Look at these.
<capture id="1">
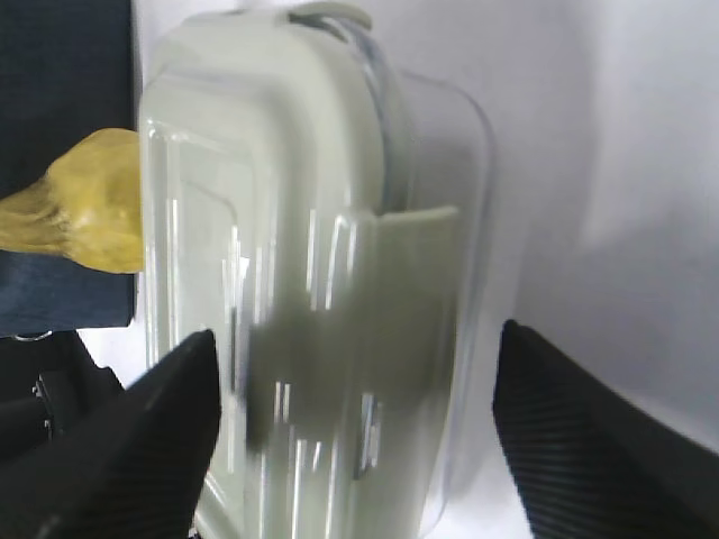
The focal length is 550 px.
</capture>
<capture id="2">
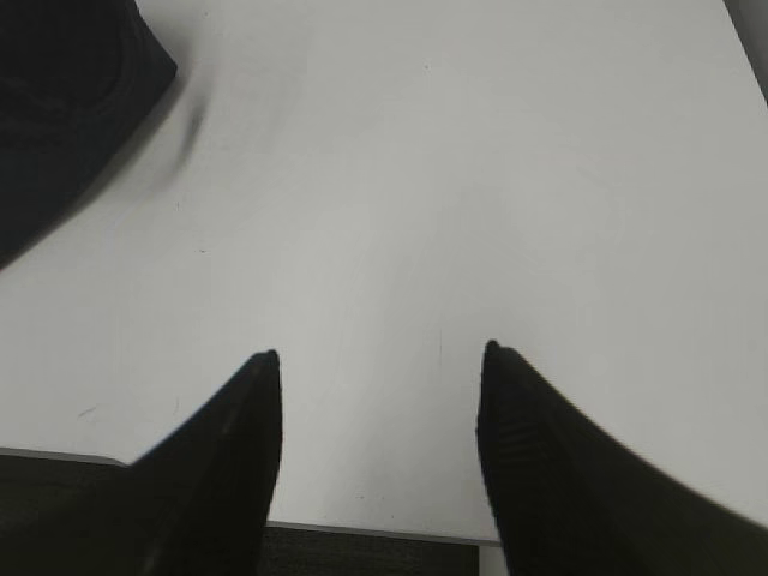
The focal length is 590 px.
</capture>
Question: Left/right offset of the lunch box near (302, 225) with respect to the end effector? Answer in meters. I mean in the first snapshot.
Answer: 0.009 to the left

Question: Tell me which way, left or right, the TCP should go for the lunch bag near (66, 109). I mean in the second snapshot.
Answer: left

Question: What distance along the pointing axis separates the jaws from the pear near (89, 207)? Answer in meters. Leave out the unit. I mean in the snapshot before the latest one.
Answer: 0.140

